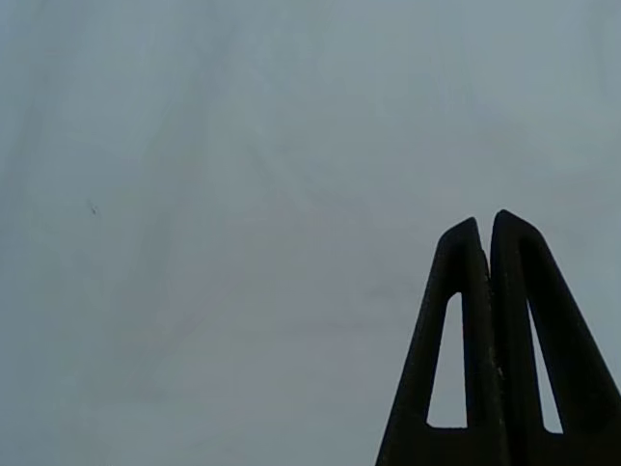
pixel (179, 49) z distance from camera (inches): 11.1
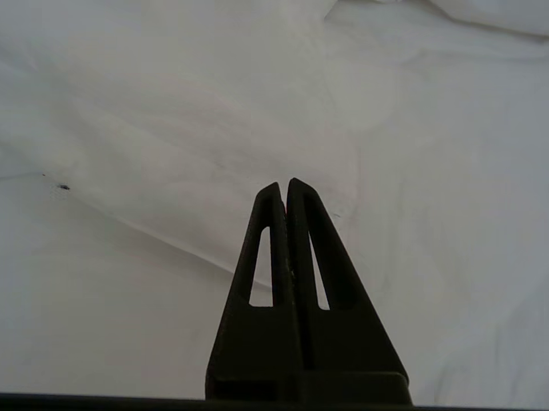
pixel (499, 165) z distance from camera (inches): 10.5
